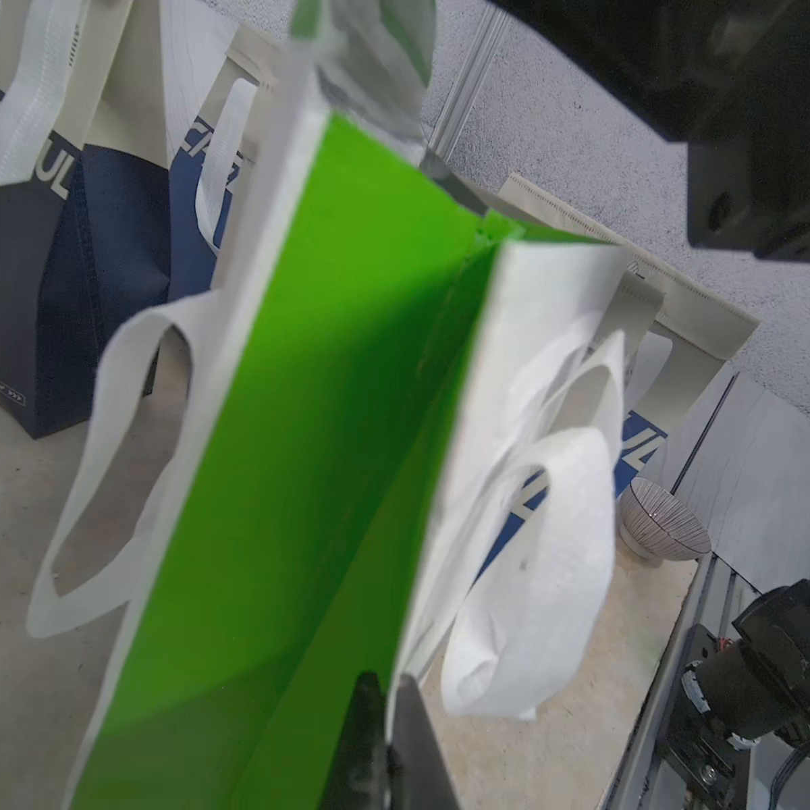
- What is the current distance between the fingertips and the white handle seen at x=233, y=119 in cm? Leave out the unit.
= 40.3
